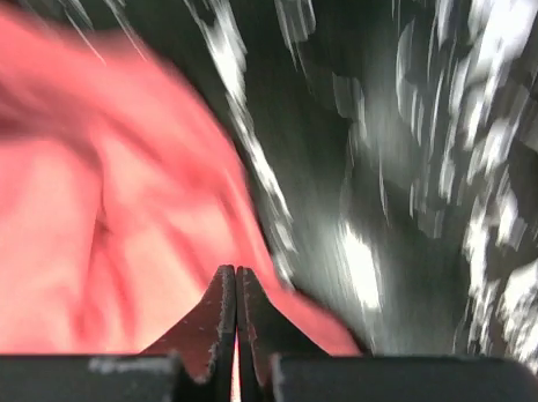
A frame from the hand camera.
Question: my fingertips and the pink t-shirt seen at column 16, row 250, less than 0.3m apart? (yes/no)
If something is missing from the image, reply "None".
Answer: yes

